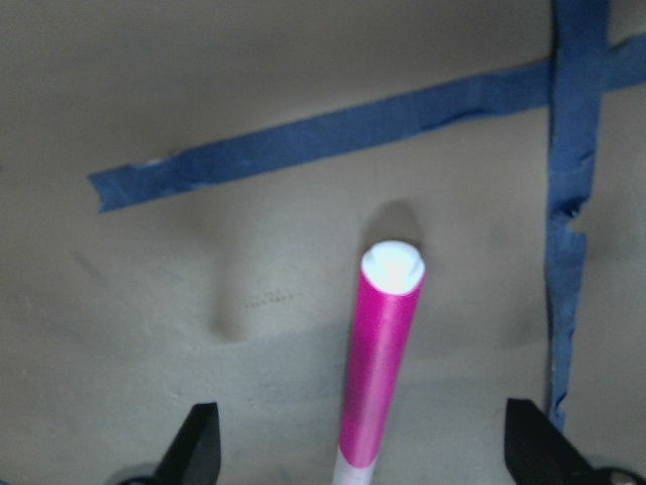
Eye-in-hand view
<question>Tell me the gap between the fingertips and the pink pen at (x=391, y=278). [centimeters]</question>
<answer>7.2 cm</answer>
